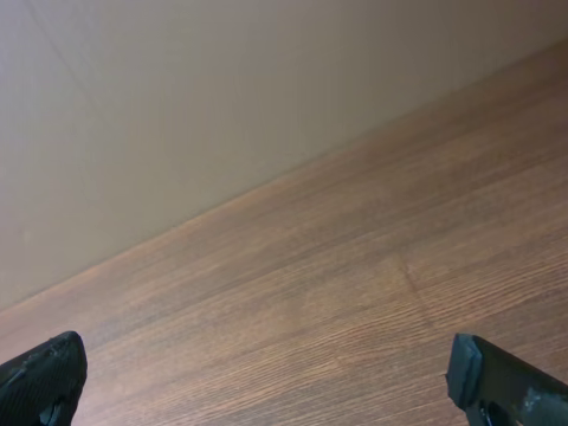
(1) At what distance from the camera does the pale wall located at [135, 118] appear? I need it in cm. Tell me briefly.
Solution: 55.6 centimeters from the camera.
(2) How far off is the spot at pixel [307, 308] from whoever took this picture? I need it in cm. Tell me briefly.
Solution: 34.9 centimeters, roughly.
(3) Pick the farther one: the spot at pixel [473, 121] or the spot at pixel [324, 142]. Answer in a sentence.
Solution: I'd go with the spot at pixel [324, 142].
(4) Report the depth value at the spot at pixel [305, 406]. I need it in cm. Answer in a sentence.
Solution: The camera is 27.0 centimeters from the spot at pixel [305, 406].
